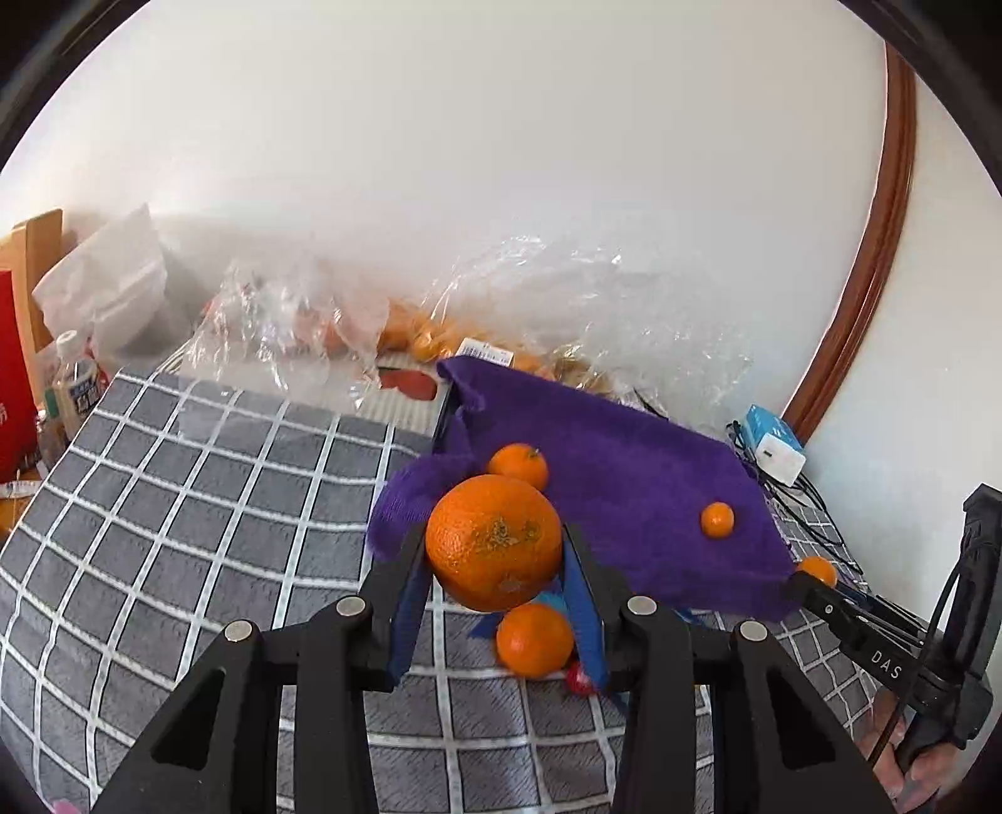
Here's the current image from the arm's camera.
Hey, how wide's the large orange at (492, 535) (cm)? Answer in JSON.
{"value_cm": 3.9}
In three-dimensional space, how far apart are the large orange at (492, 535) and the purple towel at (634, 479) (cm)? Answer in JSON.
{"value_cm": 27.4}
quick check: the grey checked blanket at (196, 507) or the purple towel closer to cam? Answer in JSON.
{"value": "grey checked blanket"}
